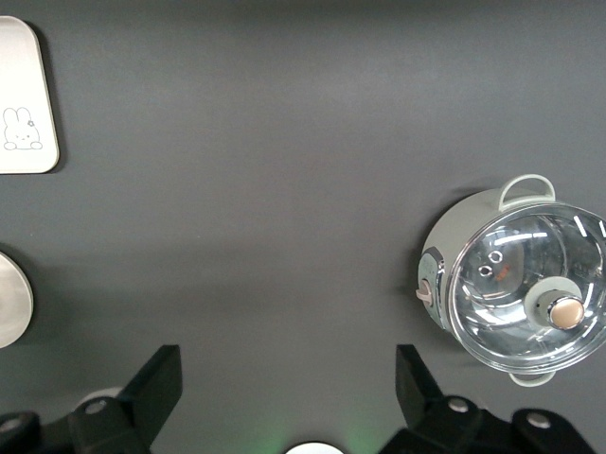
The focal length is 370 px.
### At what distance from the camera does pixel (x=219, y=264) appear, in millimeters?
614 mm.

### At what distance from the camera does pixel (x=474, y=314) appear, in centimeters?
51.4 cm.

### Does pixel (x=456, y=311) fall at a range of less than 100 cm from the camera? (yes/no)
Yes.

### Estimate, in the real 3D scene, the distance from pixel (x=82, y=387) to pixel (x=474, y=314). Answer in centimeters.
69.3 cm.

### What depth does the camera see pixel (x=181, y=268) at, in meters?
0.616 m.

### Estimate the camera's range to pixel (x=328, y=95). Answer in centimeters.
54.9 cm.

